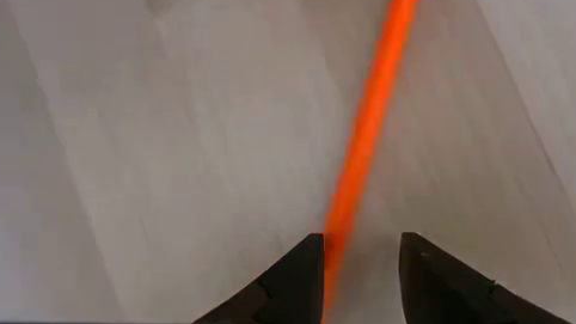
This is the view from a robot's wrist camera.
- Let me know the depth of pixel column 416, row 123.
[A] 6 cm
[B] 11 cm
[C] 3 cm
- B
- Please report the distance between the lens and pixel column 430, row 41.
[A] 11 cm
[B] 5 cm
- A
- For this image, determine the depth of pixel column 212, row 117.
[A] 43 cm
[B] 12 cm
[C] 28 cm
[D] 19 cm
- B
